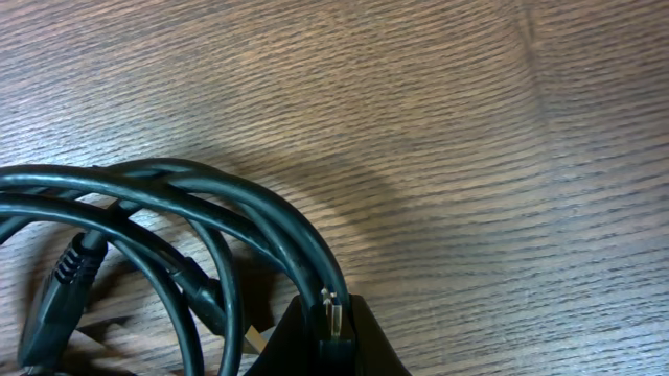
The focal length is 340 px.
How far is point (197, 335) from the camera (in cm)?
11.2
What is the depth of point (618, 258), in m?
0.108
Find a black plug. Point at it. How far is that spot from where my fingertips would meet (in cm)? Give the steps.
Where the fingertips would meet: at (330, 311), depth: about 9.5 cm
Black plug: at (61, 298), depth: about 10.6 cm
Forward = object depth - fingertip depth = 10.6 - 9.5 = 1.1 cm
Right of the fingertips: about -8.6 cm
Down from the fingertips: about 0.0 cm
Straight-line distance = sqrt(forward^2 + right^2 + down^2) = sqrt(1.1^2 + (-8.6)^2 + 0.0^2) = 8.7 cm
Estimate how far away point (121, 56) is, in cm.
11.7
